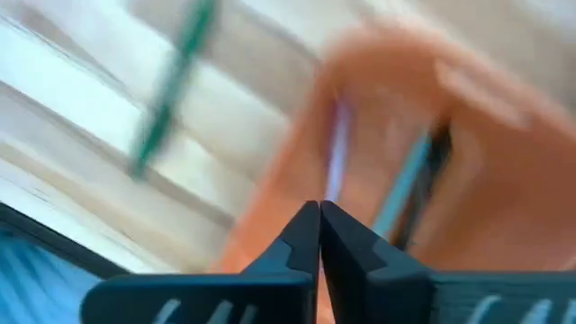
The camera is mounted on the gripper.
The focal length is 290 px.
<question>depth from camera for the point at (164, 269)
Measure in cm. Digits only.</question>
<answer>24.4</answer>
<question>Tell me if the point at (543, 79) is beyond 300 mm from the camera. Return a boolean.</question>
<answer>false</answer>
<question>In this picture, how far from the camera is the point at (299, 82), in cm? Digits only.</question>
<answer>19.2</answer>
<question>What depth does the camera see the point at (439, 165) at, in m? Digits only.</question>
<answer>0.201</answer>
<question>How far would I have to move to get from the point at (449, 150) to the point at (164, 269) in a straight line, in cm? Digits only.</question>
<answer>24.2</answer>
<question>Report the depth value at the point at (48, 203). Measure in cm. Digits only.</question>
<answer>23.1</answer>
